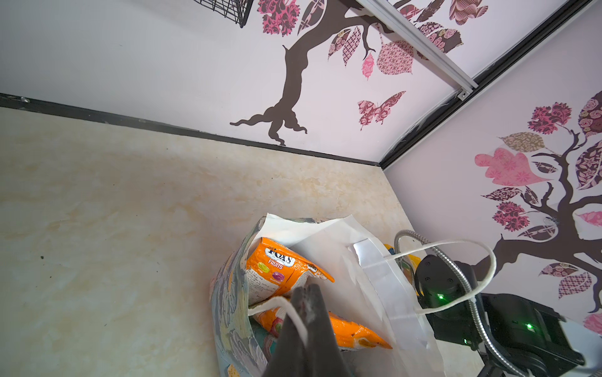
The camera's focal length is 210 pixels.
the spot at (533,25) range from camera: 61 centimetres
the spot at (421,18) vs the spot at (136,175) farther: the spot at (421,18)
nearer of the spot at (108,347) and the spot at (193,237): the spot at (108,347)
